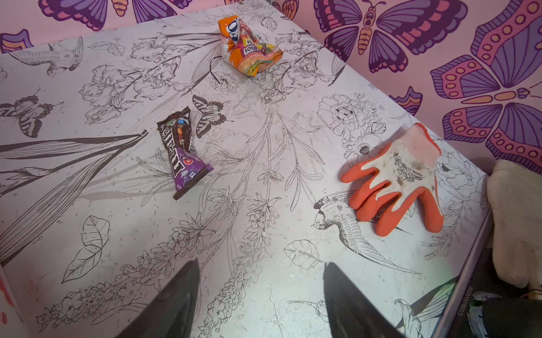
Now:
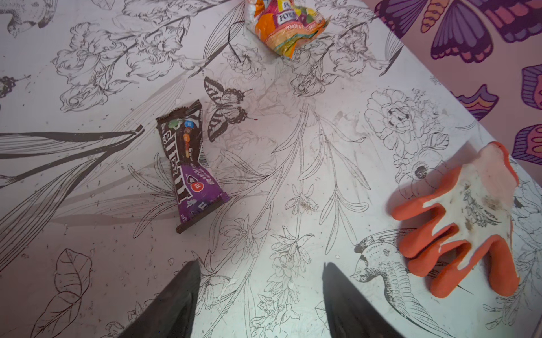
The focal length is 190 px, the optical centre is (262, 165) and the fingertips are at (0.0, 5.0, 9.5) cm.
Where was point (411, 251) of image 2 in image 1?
[356, 202]
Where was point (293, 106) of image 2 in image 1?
[261, 111]
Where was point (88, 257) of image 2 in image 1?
[107, 220]
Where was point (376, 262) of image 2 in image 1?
[332, 215]
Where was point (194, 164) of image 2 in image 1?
[186, 150]
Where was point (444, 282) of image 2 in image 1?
[383, 222]
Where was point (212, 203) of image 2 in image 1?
[200, 172]
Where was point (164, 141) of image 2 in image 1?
[163, 135]
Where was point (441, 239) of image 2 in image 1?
[378, 191]
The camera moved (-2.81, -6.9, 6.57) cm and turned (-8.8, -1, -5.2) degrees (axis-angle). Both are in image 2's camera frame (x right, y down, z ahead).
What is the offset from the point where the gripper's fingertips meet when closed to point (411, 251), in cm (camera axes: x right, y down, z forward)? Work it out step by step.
Match in image 1: (356, 202)
Lens distortion: small
Corrected for the turn = (356, 202) rotated by (8.8, 1, 5.2) degrees = (356, 181)
Parallax in y = 181 - 251 = -70 px
Pixels from centre = 181 - 165 = 16 px
Depth = (focal length × move down - pixels from centre × move ahead) / parallax = (190 × (-6.9) - 16 × 6.57) / (-70) = (-1311 - 105.12) / (-70) = -1416.12 / (-70) = 20.2 cm
Right of the camera ≈ 16.0 cm
Down from the camera ≈ 8.7 cm
From the fingertips = (right, down, depth) - fingertips = (16.0, 8.7, 20.2) - (0.0, 5.0, 9.5) = (16.0, 3.7, 10.7) cm
Between the fingers? no
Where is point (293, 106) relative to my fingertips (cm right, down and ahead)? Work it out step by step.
Match in image 1: (261, 111)
Lens distortion: small
Corrected for the turn = (261, 111) rotated by (8.8, 1, 5.2) degrees = (271, 78)
Parallax in y = 78 - 106 = -28 px
Pixels from centre = 78 - 165 = -87 px
Depth = (focal length × move down - pixels from centre × move ahead) / parallax = (190 × (-6.9) - (-87) × 6.57) / (-28) = (-1311 - (-571.59)) / (-28) = -739.41 / (-28) = 26.4 cm
Right of the camera ≈ 4.4 cm
Down from the camera ≈ -7.7 cm
From the fingertips = (right, down, depth) - fingertips = (4.4, -7.7, 26.4) - (0.0, 5.0, 9.5) = (4.4, -12.7, 16.9) cm
Between the fingers? no
